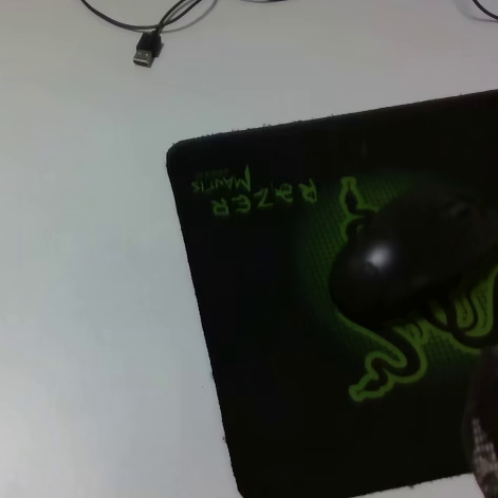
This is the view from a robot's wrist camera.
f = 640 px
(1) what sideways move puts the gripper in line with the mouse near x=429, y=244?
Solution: Right: 14.1cm
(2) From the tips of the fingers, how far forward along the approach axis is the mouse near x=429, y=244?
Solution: 23.1cm
